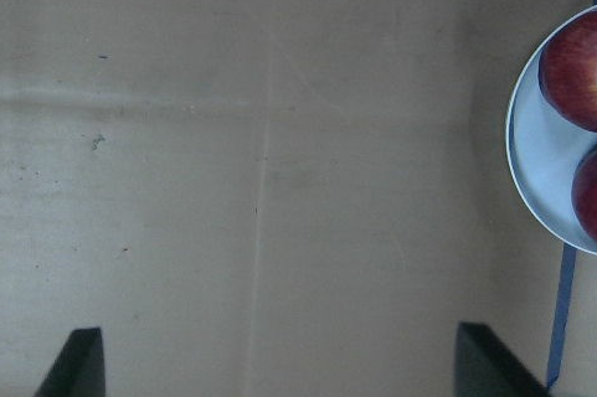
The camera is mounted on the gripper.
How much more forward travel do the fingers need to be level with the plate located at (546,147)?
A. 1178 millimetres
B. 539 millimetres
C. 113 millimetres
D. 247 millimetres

D

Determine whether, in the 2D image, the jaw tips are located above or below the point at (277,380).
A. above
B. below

A

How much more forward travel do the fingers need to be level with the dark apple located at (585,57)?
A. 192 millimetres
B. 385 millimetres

A

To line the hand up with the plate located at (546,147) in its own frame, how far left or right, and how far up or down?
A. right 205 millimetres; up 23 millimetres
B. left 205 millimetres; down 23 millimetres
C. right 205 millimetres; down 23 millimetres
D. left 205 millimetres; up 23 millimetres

A

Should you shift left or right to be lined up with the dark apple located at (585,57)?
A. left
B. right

B

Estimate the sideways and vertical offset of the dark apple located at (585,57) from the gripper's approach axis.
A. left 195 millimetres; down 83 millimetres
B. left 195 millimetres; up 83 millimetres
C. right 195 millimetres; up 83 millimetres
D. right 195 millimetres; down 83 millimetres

C

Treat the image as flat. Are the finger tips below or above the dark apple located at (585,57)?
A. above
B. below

B

